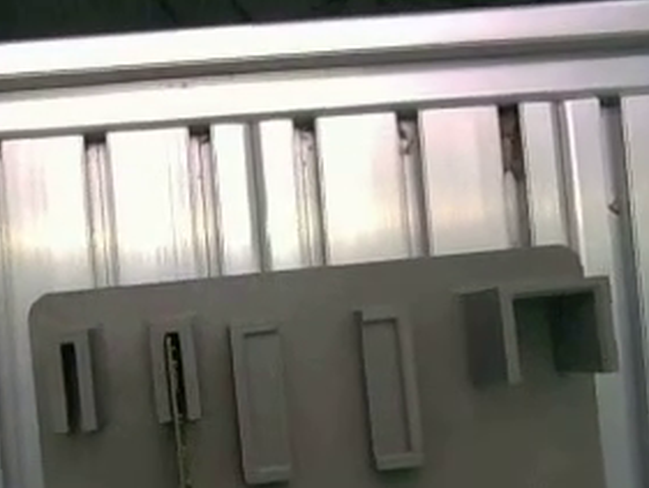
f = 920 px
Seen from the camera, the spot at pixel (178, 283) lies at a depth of 0.334 m.
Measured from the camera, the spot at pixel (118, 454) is 0.323 m away.
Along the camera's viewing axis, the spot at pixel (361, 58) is 0.363 m out.
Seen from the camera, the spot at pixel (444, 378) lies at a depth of 0.344 m.
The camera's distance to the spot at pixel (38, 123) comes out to 0.340 m.
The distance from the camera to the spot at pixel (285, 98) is 0.355 m.
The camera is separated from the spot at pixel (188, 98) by 0.350 m.
